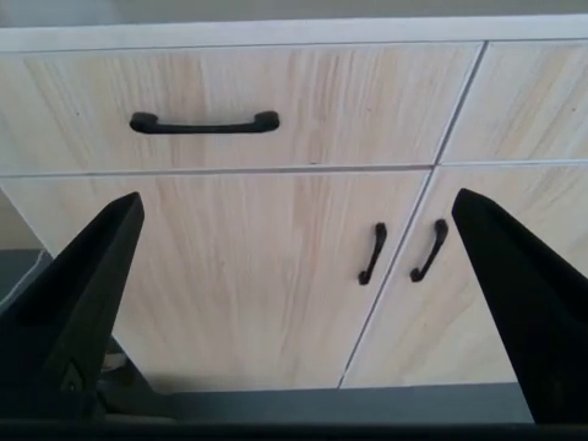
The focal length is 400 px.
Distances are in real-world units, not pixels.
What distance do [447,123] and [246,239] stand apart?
0.914ft

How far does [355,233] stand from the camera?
1.770ft

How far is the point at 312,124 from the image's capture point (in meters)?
0.392

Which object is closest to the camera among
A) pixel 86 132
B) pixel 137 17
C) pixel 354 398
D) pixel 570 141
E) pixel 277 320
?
pixel 137 17

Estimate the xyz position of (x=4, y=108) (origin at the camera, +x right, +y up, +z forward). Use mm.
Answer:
(-257, 100, 339)

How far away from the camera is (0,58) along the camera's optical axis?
0.989ft

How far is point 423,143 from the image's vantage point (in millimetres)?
433

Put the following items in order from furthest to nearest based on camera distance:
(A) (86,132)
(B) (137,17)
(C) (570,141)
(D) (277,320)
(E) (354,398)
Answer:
(E) (354,398) → (D) (277,320) → (C) (570,141) → (A) (86,132) → (B) (137,17)

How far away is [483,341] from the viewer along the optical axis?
2.801 feet

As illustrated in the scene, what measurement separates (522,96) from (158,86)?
0.341 meters

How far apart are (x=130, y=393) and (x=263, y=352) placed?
48.5 centimetres

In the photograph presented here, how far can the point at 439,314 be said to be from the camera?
734 mm

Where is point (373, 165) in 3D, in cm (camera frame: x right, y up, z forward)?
(8.8, 6.1, 45.4)

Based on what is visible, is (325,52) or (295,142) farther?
(295,142)

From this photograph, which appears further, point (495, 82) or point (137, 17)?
point (495, 82)

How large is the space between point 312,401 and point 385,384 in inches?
7.48

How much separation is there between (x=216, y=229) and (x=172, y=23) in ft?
0.878

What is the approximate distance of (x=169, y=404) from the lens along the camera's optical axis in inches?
39.96

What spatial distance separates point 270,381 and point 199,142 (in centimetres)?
73.2

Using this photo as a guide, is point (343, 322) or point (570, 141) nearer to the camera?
point (570, 141)

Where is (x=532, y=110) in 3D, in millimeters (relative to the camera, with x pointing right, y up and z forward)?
(239, 110, 414)

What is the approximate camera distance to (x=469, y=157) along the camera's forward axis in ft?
1.508

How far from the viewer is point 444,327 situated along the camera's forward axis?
0.785 meters
